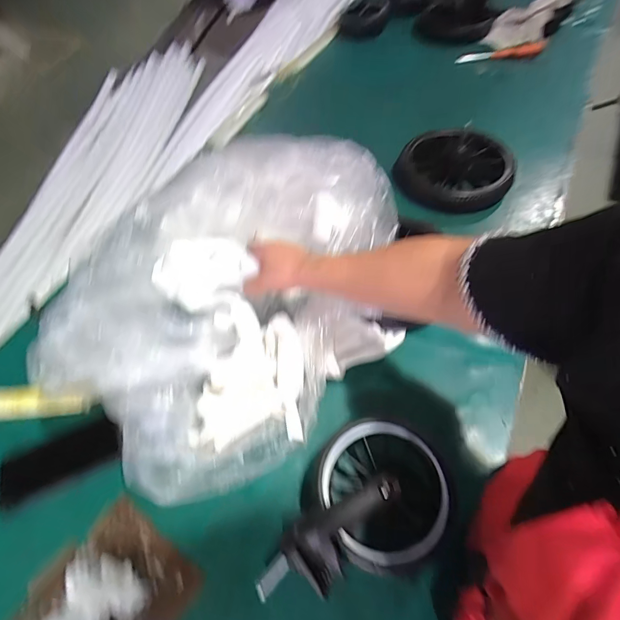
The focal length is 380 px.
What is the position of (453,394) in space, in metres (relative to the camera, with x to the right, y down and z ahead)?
(0.208, 0.122, 0.546)

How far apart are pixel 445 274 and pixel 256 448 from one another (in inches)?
12.95

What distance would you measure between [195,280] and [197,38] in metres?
1.525

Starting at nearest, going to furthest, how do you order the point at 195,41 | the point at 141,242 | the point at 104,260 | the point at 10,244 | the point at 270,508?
the point at 270,508 < the point at 104,260 < the point at 141,242 < the point at 10,244 < the point at 195,41

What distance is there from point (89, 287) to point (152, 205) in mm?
180

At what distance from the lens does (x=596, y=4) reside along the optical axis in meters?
1.025

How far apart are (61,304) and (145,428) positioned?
0.203 m

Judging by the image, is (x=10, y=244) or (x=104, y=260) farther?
(x=10, y=244)

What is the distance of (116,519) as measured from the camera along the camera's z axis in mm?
478

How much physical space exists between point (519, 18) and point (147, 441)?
1.310 meters

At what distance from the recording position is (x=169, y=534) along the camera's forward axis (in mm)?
470

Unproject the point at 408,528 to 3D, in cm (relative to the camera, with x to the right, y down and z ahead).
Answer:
(11.2, 25.0, 43.3)

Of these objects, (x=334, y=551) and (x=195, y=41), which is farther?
(x=195, y=41)

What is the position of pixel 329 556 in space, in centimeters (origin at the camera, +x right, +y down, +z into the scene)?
(2.1, 27.1, 41.6)

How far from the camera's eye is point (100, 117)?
1.364 metres

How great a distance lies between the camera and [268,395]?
0.534 m

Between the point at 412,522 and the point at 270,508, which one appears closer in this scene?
the point at 412,522

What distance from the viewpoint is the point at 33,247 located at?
1.490 m

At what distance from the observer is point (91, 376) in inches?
19.17

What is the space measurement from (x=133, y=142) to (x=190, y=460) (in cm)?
142.9

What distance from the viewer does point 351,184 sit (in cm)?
58.5

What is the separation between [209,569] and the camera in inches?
17.93

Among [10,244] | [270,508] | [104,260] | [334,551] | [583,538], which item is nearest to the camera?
[583,538]
